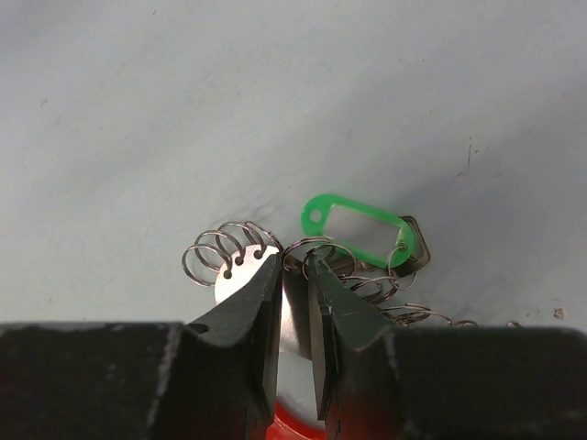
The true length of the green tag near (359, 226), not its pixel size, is 5.0 centimeters.
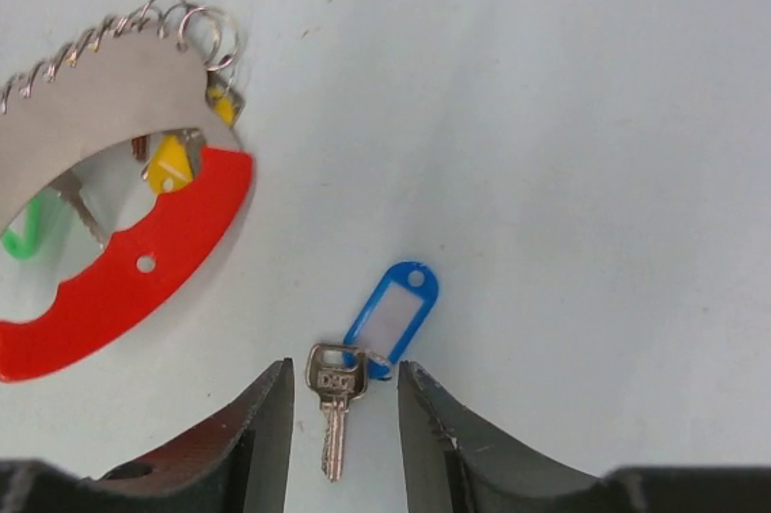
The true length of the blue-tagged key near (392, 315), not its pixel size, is 3.9 centimeters.
